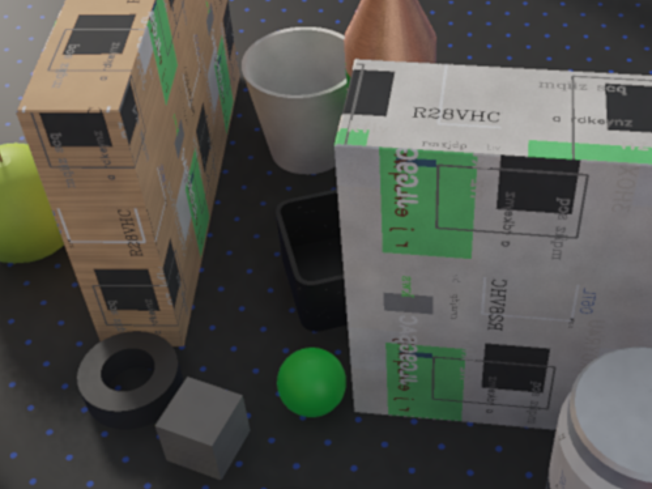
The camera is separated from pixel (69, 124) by 20in.
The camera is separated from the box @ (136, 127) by 21in.
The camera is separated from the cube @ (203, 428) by 21in.
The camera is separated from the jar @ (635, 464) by 16in.
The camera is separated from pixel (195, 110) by 26in.
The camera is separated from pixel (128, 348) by 24in.
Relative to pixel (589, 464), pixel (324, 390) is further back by 6in.
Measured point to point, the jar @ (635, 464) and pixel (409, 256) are 6in apart.
